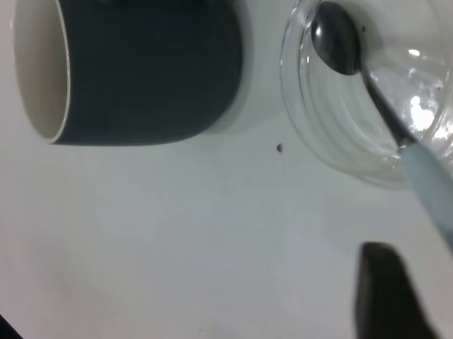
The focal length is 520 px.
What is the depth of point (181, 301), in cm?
33.5
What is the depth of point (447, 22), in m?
0.172
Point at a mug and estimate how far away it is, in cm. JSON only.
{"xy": [127, 41], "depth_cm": 21.5}
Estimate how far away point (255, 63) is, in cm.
25.0
